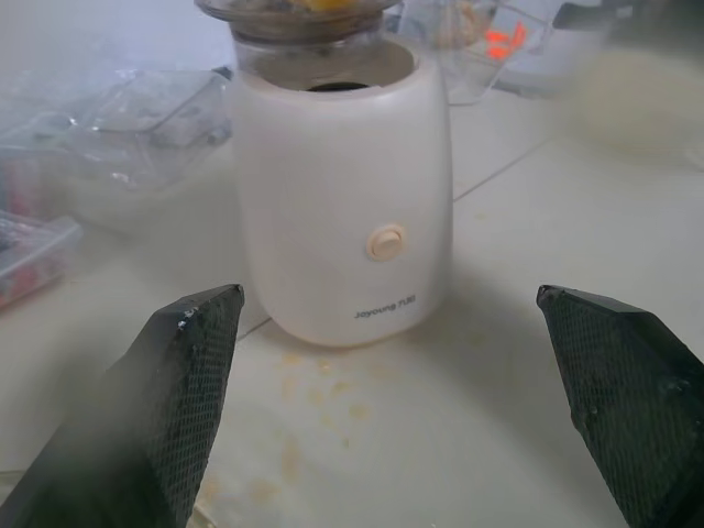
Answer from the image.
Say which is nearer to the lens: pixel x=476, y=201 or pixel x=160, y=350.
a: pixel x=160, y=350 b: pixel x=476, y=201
a
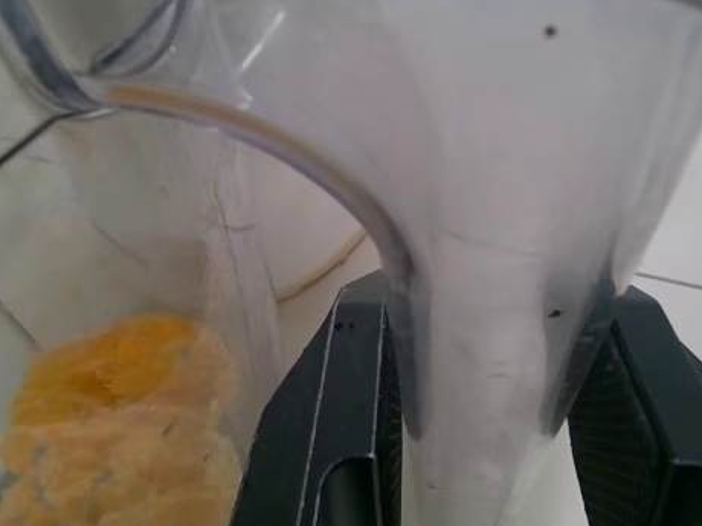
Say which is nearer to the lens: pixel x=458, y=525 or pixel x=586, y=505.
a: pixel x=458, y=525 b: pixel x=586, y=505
b
